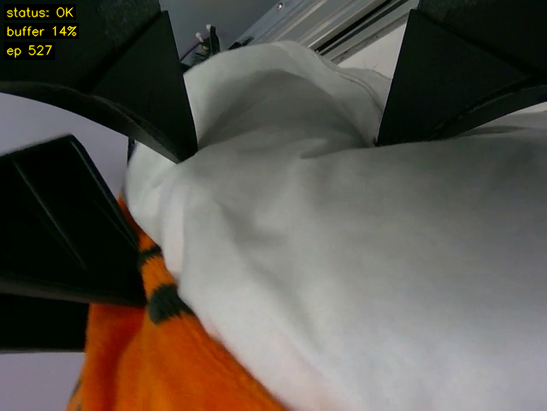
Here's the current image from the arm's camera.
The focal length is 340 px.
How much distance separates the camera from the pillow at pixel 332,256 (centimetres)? I'd estimate 8.0cm.
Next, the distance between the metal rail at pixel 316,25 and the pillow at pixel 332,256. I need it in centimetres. About 36.5cm, straight-line.
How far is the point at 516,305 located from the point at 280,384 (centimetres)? Around 5.2cm, point to point.
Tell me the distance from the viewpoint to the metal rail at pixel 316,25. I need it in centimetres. 37.6cm, roughly.
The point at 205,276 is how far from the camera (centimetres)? Its depth is about 9.2cm.
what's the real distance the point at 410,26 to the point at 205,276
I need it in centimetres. 10.6cm or so.
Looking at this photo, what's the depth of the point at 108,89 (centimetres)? Around 7.2cm.
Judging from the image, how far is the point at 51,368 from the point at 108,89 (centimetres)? Straight line: 69.3cm.
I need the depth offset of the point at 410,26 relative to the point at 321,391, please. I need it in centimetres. 4.3cm farther.
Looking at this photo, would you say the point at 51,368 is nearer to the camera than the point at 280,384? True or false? false
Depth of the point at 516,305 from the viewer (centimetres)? It's about 6.3cm away.
